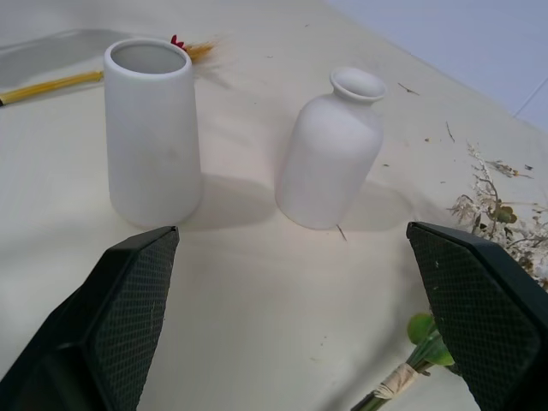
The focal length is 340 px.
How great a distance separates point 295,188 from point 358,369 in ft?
0.48

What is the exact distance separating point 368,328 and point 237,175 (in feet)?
0.60

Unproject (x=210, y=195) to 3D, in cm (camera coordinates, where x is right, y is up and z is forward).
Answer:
(-5.5, 0.9, 31.3)

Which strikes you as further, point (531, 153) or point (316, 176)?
point (531, 153)

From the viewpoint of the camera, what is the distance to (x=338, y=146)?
0.25m

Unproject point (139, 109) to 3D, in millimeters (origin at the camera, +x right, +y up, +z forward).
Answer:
(-82, 61, 213)

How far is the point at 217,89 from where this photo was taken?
434 millimetres

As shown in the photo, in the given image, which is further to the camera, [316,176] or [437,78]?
[437,78]

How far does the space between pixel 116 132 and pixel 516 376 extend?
0.24m

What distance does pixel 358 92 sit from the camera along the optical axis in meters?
0.25

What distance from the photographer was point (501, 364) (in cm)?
6.4

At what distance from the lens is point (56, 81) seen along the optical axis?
0.36 m

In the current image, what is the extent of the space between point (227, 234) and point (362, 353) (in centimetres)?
13.9

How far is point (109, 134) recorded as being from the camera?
23.5cm

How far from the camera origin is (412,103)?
53.4 cm

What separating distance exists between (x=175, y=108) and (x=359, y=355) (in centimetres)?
20.7

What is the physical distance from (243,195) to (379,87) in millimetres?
151

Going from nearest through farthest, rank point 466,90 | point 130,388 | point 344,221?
point 130,388
point 344,221
point 466,90

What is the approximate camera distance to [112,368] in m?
0.06

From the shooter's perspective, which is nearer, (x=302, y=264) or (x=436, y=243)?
(x=436, y=243)

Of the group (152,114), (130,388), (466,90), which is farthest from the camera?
(466,90)

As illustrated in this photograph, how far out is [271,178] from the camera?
34.0 cm

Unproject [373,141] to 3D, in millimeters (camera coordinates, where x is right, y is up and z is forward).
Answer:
(77, 47, 248)
